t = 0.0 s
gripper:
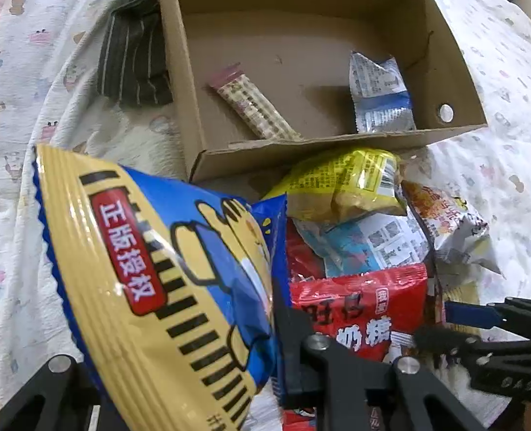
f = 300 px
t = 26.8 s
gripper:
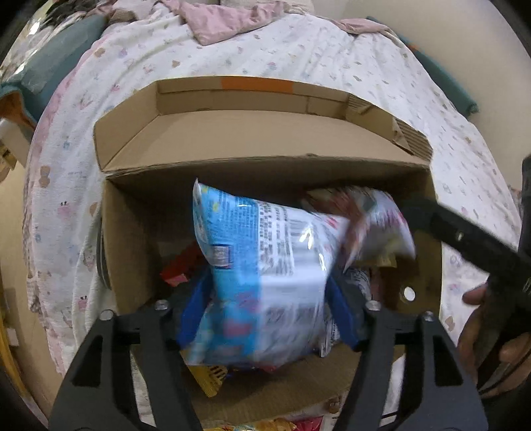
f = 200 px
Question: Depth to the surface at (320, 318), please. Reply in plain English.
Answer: Estimated at 10.4 centimeters.

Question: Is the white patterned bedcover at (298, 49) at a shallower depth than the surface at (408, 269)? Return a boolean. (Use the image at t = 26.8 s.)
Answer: false

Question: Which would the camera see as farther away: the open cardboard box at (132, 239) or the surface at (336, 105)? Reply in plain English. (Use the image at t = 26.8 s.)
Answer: The surface at (336, 105) is the farther one.

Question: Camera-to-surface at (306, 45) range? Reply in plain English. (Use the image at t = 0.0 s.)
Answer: The depth is 28.3 centimeters.

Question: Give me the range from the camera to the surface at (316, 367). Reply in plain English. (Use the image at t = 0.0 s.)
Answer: The camera is 7.6 centimeters from the surface at (316, 367).

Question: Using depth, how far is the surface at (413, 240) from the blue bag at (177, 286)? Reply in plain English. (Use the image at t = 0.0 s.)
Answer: Estimated: 18.8 centimeters.

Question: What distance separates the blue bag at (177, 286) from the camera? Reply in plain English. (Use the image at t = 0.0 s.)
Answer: Maybe 5.5 centimeters.

